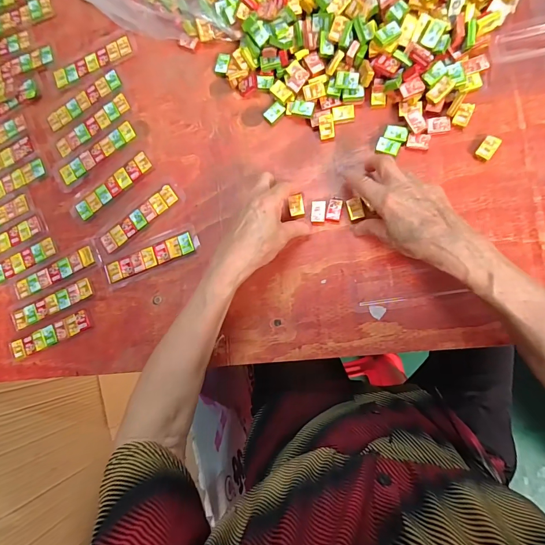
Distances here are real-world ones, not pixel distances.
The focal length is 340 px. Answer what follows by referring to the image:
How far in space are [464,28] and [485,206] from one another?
0.628 feet

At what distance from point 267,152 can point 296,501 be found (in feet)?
1.252

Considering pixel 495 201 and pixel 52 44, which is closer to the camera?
pixel 495 201

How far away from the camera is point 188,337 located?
0.322m

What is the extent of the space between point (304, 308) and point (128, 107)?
1.201 feet

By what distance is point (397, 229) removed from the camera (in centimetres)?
33.5

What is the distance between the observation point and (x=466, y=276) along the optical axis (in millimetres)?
303

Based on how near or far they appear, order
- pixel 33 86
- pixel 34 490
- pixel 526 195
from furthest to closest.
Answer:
pixel 34 490, pixel 33 86, pixel 526 195

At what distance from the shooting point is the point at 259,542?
9.33 inches

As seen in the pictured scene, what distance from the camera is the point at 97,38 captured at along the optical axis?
502 mm

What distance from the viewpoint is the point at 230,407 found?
24.81 inches

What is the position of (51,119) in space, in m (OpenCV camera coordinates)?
(-0.314, -0.216, 0.486)

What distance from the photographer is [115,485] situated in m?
0.263

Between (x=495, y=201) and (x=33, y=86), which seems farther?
(x=33, y=86)

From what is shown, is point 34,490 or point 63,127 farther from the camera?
point 34,490

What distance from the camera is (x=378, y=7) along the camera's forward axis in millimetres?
392

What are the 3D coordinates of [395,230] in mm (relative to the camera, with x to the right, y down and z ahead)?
(121, -40, 337)

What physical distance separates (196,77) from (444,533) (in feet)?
1.815

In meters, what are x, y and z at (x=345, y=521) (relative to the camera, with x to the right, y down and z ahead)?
(0.055, 0.189, 0.244)

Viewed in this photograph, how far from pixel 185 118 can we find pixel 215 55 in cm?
9.0

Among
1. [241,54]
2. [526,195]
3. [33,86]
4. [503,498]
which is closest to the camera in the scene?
[503,498]

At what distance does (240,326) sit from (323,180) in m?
0.208

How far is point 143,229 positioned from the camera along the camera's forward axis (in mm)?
445
